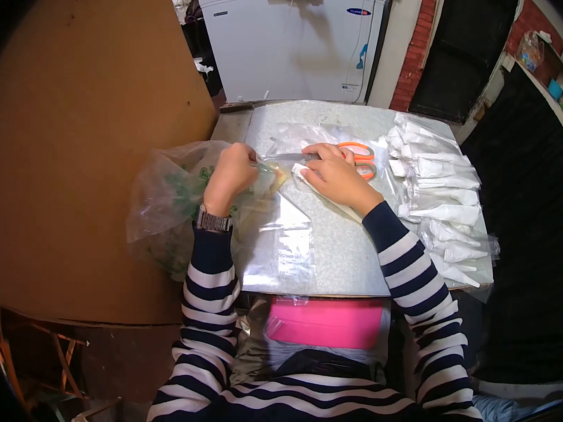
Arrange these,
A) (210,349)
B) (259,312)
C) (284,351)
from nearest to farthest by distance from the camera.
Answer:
1. (210,349)
2. (284,351)
3. (259,312)

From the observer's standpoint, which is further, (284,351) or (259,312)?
(259,312)

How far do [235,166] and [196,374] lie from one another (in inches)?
10.54

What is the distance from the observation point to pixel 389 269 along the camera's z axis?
0.275 metres

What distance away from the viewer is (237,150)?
0.961 feet

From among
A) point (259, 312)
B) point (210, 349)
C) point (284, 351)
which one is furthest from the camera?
point (259, 312)

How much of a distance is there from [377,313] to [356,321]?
0.167 ft

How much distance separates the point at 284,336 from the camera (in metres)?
0.398

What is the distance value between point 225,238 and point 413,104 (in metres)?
1.166

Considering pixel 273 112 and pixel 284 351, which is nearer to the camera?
pixel 284 351

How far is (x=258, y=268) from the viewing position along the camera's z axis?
0.329m

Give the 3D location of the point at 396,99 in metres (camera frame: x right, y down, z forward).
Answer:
(0.573, -0.562, 0.865)

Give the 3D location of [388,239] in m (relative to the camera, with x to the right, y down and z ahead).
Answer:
(0.146, 0.038, 0.270)

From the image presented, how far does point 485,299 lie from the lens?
24.8cm

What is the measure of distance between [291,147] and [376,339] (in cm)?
44.8

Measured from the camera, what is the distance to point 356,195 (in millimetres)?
293

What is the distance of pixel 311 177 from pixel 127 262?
304mm

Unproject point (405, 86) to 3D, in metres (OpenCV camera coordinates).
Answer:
(0.591, -0.607, 0.789)

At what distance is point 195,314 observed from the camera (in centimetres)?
26.4

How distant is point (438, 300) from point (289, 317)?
0.288m

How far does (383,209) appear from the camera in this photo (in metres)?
0.278

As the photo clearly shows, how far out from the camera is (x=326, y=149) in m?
0.350
